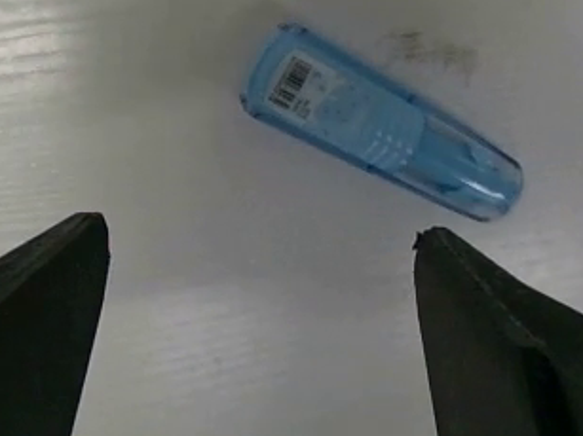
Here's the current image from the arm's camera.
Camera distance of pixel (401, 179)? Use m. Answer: 0.205m
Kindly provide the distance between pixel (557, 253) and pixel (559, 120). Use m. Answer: 0.042m
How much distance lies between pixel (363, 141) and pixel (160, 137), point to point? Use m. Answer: 0.055m
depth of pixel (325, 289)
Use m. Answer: 0.224m
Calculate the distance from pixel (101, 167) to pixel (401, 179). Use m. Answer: 0.082m
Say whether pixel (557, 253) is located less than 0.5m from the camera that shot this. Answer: Yes
